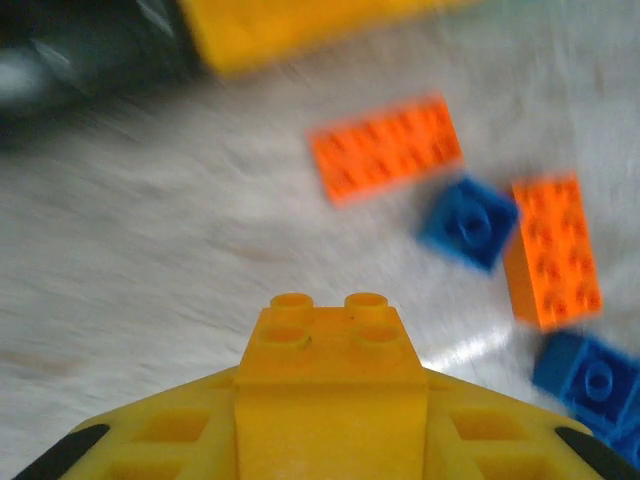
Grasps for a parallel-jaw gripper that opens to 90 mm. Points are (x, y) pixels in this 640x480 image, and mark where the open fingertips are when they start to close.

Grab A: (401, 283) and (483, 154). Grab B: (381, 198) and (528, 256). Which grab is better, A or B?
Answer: A

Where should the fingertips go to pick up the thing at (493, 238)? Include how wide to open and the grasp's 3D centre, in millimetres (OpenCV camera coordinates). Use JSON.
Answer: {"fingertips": [[414, 302], [488, 148]], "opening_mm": 79, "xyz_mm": [58, -7, 178]}

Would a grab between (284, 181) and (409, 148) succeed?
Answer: No

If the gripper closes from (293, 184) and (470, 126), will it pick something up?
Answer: Yes

